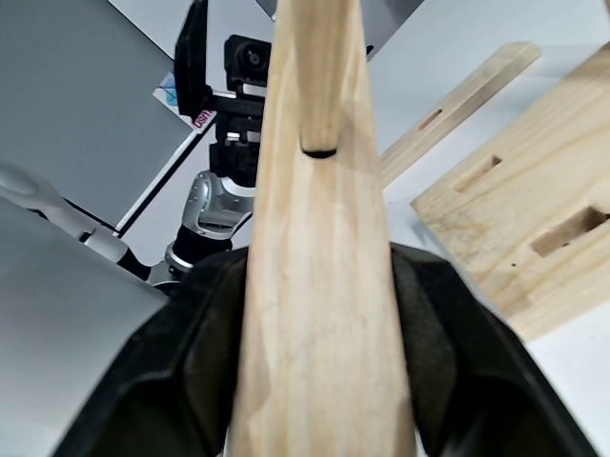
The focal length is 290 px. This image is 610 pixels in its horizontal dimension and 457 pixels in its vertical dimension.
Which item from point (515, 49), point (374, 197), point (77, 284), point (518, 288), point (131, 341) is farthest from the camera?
point (515, 49)

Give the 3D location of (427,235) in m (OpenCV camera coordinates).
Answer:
(0.103, -0.006, 0.253)

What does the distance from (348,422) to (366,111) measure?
0.09 m

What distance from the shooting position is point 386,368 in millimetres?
66

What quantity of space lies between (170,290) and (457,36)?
55.5 cm

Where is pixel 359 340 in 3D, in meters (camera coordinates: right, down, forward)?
(0.012, 0.023, 0.068)

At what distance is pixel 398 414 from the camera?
63 mm

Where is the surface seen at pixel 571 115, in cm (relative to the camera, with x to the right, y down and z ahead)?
(17.1, -8.3, 18.6)

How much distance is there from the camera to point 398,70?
53.5 cm

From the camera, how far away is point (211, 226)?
1.106 ft

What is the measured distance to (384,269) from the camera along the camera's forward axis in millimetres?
75

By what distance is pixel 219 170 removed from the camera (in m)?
0.29

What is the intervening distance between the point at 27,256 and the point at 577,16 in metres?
0.52

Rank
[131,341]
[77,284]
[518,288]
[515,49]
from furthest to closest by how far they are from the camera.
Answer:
1. [515,49]
2. [77,284]
3. [518,288]
4. [131,341]

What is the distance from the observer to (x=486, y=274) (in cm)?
16.7

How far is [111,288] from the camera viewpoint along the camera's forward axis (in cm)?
23.0

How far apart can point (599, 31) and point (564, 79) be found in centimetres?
10.4

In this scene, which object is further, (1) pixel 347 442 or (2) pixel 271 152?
(2) pixel 271 152

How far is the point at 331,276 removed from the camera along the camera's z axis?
0.07 metres

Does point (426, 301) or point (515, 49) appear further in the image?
point (515, 49)

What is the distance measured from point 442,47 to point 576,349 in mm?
494

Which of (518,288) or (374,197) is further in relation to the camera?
(518,288)

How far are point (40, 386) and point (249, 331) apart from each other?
0.595 ft
